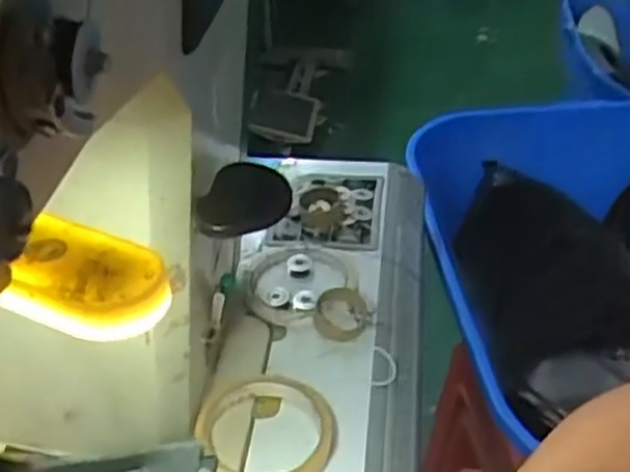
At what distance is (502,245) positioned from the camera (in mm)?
918

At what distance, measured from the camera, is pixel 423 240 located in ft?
2.415

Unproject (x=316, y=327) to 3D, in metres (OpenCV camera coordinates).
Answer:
(0.001, 0.070, 0.605)

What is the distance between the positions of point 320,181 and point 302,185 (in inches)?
1.03

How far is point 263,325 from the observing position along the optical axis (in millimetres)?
612

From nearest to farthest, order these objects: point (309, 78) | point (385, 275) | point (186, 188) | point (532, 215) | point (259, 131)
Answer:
1. point (186, 188)
2. point (385, 275)
3. point (532, 215)
4. point (259, 131)
5. point (309, 78)

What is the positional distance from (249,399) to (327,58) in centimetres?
198.8

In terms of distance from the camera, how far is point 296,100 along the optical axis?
6.921 ft

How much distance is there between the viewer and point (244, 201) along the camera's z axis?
1.277 feet

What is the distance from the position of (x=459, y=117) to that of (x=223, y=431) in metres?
0.553

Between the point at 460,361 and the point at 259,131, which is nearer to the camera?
the point at 460,361

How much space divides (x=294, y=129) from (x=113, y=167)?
69.03 inches

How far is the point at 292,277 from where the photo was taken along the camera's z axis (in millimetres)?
653

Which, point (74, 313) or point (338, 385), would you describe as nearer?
point (74, 313)

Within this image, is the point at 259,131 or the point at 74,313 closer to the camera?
the point at 74,313

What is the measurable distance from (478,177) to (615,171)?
0.546 feet

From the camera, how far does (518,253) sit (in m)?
0.905

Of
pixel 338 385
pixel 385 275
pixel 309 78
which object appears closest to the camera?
pixel 338 385

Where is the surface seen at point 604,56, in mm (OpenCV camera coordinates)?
(698, -433, 1913)

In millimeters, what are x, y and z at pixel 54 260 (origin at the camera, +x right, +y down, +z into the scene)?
(-76, 7, 233)

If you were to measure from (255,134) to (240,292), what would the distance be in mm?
1395

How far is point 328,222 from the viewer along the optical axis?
69.9 cm

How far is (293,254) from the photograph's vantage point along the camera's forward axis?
0.671 meters
